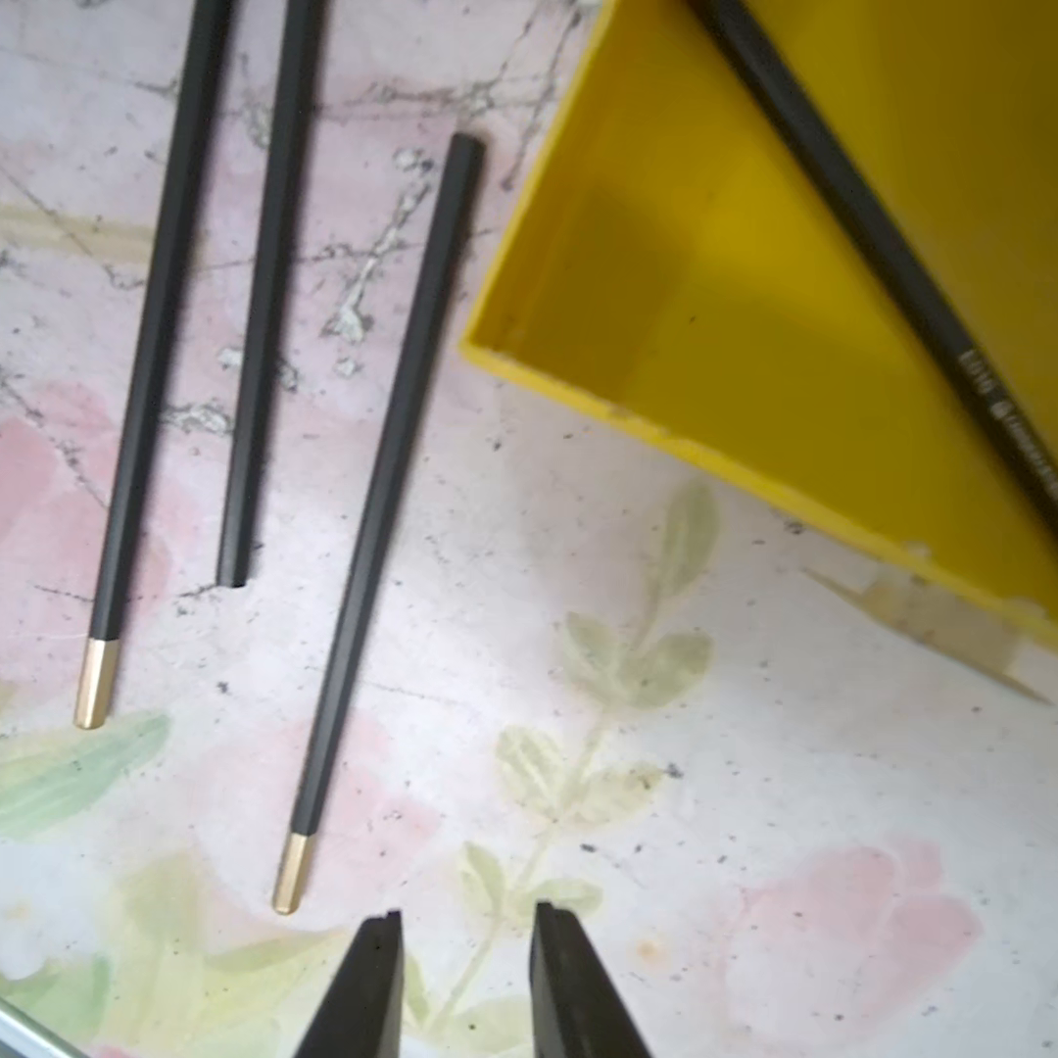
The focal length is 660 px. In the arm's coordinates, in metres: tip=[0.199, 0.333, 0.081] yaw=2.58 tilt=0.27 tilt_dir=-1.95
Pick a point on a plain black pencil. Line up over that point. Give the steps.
Plain black pencil: pixel (289, 149)
Going straight down, the gripper lands at: (478, 733)
Gap right in the picture ≈ -0.039 m
Gap up in the picture ≈ 0.121 m
Picture right, in the arm's axes = (cos(yaw), sin(yaw)) = (cos(2.58), sin(2.58)) = (-0.846, 0.533)
Picture up, in the arm's axes = (-sin(yaw), cos(yaw)) = (-0.533, -0.846)
Move = gap right × picture right + gap up × picture up = -0.039 × (-0.846, 0.533) + 0.121 × (-0.533, -0.846) = (-0.031, -0.123) m
New position = tip + move = (0.199, 0.333) + (-0.031, -0.123) = (0.168, 0.210) m
Distance to move = √((-0.031)² + (-0.123)²) = 0.127 m
Lined up before moving (within 0.02 m)? 0.127 ≥ 0.02, so no
